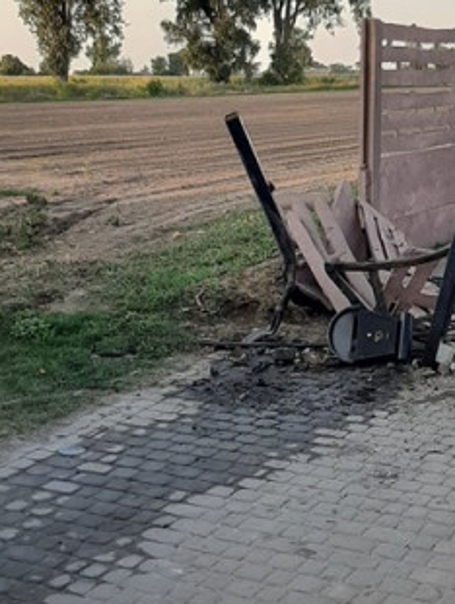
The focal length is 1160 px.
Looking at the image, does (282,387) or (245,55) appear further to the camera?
(245,55)

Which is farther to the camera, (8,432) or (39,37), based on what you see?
(39,37)

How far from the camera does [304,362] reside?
24.0 ft

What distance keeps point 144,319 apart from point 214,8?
225ft

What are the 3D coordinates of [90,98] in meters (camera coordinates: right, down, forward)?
(-5.97, -8.90, 50.58)

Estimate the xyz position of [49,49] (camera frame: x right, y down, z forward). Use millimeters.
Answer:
(-10976, -15597, 71678)

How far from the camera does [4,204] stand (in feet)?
48.9

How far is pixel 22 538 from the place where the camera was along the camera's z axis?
477 centimetres

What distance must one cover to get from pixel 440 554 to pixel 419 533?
225 mm

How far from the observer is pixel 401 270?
25.6ft

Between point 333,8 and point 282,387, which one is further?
point 333,8

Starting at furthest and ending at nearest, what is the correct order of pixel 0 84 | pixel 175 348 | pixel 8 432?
pixel 0 84, pixel 175 348, pixel 8 432

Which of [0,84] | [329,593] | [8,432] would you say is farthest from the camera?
[0,84]

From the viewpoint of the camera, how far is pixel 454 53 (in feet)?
35.8

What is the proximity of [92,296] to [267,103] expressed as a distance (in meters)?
39.1

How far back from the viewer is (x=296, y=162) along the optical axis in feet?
70.1

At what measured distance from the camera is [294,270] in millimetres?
8077

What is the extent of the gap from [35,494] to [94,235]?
24.7 feet

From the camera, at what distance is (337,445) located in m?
5.82

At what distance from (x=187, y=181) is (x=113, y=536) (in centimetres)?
1345

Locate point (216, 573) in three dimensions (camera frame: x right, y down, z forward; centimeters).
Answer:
(-4, 104, 438)

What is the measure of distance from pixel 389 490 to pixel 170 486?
3.29ft

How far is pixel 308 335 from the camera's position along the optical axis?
7.94 m
